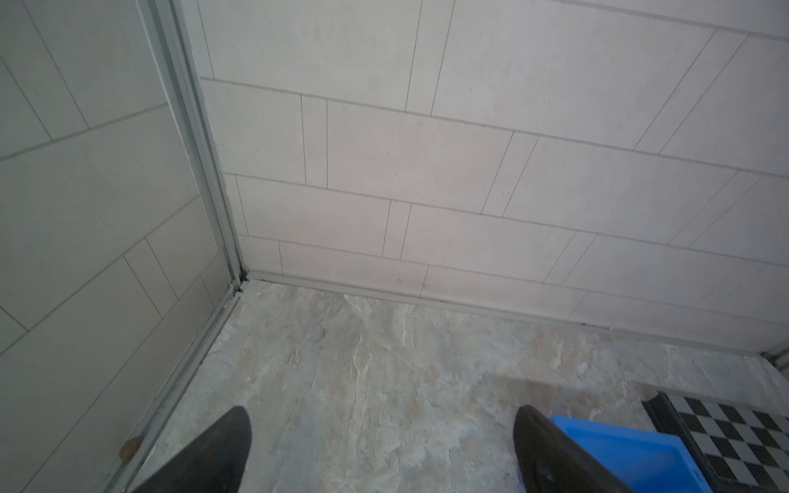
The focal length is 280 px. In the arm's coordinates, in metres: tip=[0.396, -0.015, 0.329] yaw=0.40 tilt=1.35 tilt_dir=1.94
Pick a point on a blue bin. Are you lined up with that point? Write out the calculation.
Blue bin: pixel (647, 457)
Going straight down, the gripper lands: below the image
Error right in the image: about 0.353 m
Error up in the image: about 0.066 m
Image right, in the arm's axes = (cos(yaw), sin(yaw)) = (cos(0.40), sin(0.40)) = (0.921, 0.389)
Image up, in the arm's axes = (-sin(yaw), cos(yaw)) = (-0.389, 0.921)
Move = error right * image right + error up * image up = 0.353 * (0.921, 0.389) + 0.066 * (-0.389, 0.921) = (0.299, 0.198) m
Target = tip + move = (0.396, -0.015) + (0.299, 0.198) = (0.695, 0.183) m
Length of the move = sqrt(0.299^2 + 0.198^2) = 0.359 m
Lined up (within 0.02 m)? 0.359 >= 0.02, so no
